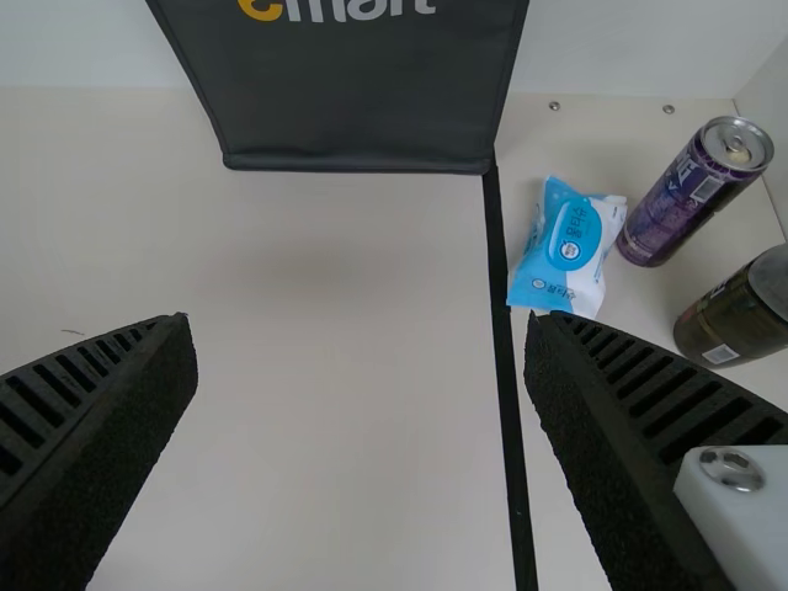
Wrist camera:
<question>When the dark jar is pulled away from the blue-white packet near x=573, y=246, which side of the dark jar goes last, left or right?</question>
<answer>Left</answer>
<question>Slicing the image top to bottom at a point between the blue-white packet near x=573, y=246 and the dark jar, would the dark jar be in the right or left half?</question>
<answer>Right</answer>
